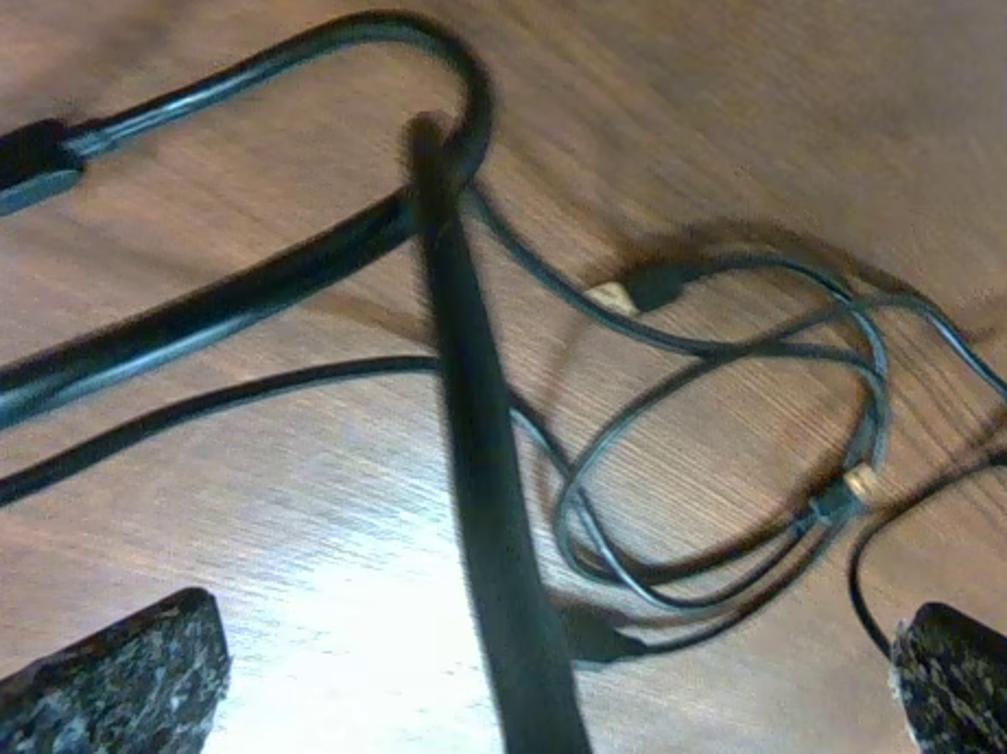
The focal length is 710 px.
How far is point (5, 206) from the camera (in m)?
0.16
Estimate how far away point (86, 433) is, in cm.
18.9
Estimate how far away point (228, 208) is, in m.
0.18
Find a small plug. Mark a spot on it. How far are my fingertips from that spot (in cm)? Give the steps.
Where the fingertips would meet: at (571, 634), depth ≈ 9.5 cm
Small plug: at (20, 171), depth ≈ 15.4 cm
Forward = object depth - fingertip depth = 15.4 - 9.5 = 5.9 cm
Right of the fingertips ≈ -12.2 cm
Down from the fingertips ≈ -8.0 cm
Distance = √(forward² + right² + down²) = √(5.9² + (-12.2)² + (-8.0)²) = 15.7 cm
